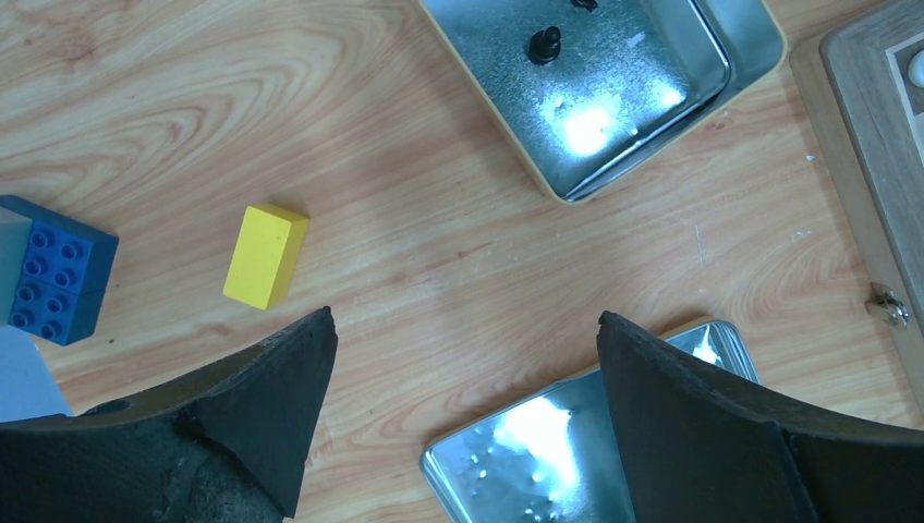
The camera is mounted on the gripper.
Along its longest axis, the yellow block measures 5.3cm.
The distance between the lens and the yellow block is 23.8cm.
